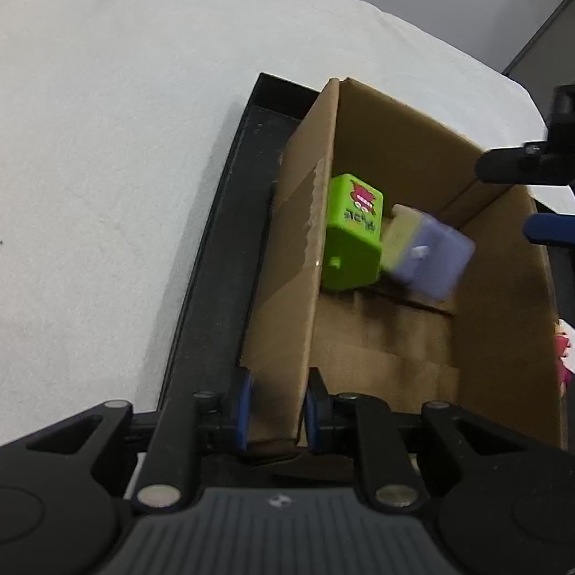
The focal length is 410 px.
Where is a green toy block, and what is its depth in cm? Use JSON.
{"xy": [353, 249], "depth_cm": 21.0}
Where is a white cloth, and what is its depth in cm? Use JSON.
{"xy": [47, 96], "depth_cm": 24.9}
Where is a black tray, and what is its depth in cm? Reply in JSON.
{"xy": [208, 338], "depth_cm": 21.1}
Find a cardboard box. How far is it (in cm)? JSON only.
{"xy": [484, 350], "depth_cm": 22.3}
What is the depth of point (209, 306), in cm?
21.9
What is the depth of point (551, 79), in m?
1.03
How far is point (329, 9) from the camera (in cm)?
45.9
